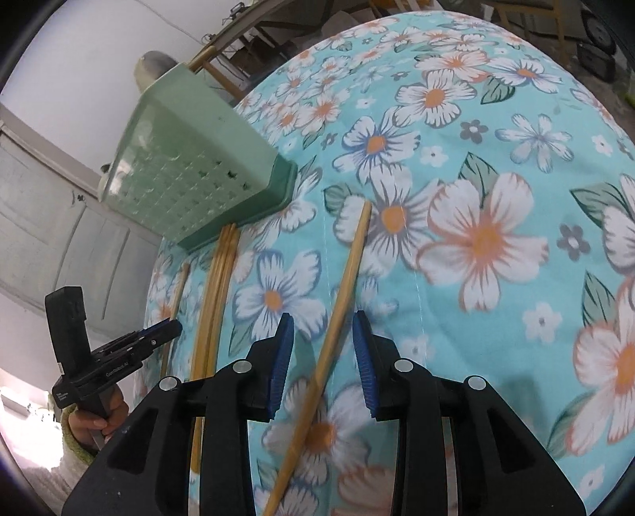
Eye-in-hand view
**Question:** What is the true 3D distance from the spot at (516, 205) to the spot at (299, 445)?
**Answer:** 0.165m.

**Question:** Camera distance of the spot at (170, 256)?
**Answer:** 0.292m.

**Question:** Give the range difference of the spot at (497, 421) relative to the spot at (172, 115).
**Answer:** -0.062m.

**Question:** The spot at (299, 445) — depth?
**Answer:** 0.104m.

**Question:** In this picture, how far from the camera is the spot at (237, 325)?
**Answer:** 0.164m.

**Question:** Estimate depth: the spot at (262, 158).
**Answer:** 0.178m.

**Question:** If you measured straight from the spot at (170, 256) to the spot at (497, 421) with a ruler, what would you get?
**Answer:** 0.367m.

